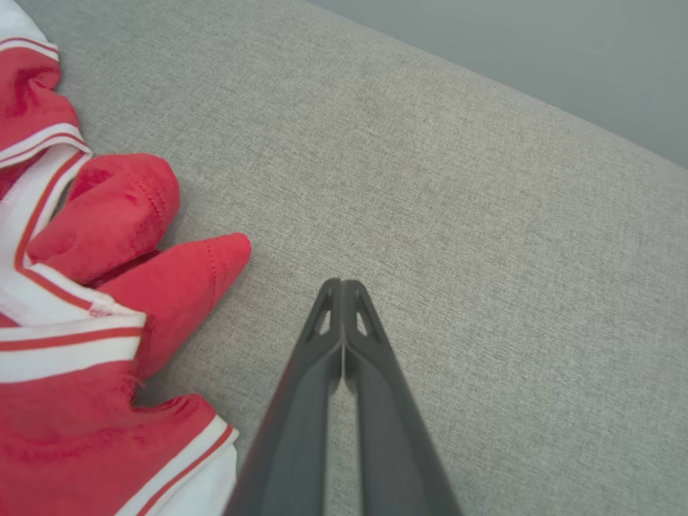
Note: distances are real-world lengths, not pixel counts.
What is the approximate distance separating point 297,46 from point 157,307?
185 mm

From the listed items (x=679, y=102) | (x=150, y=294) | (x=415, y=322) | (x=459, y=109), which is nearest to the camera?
(x=150, y=294)

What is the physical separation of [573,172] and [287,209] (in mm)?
180

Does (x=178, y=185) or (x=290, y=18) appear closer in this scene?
(x=178, y=185)

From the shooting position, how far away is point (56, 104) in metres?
0.174

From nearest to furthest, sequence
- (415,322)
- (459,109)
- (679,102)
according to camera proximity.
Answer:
1. (415,322)
2. (459,109)
3. (679,102)

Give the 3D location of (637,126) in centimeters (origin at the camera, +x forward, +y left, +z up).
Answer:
(38.0, -31.5, 14.1)

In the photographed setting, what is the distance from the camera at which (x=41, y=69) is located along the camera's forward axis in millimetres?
181

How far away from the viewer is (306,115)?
204 millimetres

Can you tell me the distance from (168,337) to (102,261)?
0.042 metres

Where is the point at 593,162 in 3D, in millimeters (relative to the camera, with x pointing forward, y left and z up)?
(230, -161, 62)

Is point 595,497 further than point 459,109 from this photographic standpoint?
No

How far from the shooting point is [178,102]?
0.636 ft

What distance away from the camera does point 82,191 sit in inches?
5.74

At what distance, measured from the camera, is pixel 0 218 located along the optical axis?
147 mm

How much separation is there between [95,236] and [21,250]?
1.51 inches

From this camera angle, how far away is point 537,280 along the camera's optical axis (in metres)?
0.190

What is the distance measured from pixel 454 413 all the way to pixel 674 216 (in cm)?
19.7

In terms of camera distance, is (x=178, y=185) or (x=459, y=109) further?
(x=459, y=109)

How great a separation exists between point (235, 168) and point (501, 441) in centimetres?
18.6

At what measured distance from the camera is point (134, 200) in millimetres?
143

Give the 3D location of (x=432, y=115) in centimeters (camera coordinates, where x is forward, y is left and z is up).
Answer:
(22.1, -5.5, 8.8)

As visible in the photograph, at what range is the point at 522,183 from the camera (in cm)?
21.2
